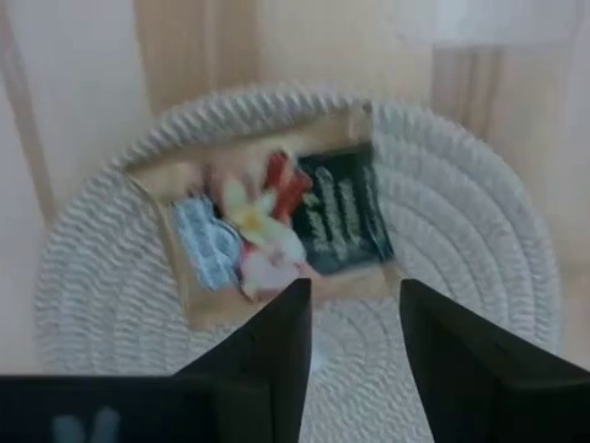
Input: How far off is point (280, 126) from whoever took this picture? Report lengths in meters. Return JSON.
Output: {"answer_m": 0.124}
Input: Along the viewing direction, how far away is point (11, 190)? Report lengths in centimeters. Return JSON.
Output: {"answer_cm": 14.3}
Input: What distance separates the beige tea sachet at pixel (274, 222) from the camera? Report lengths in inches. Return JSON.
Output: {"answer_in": 4.9}
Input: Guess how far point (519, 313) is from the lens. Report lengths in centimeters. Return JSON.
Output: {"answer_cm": 14.7}
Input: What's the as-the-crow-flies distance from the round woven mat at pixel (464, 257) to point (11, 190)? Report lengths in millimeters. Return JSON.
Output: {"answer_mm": 160}
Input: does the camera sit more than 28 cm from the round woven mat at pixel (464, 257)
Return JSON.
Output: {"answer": false}
